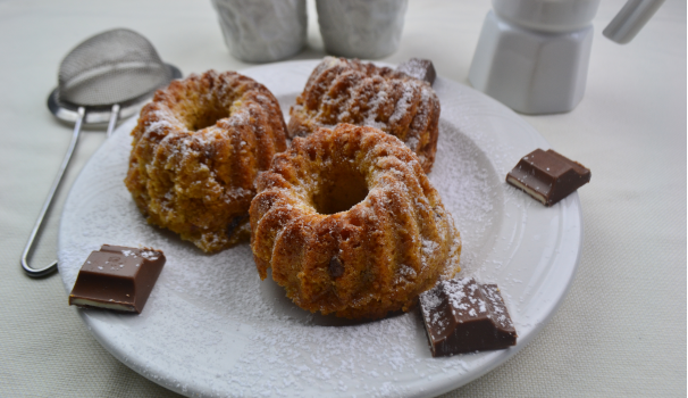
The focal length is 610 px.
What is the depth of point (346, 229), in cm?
20.6
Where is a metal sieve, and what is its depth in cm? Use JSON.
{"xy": [101, 97], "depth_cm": 36.2}
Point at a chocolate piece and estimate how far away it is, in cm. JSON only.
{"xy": [117, 279], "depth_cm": 21.1}
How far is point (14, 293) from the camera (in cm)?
25.2
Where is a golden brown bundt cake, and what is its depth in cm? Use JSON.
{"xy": [351, 224], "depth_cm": 20.8}
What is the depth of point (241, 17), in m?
0.380
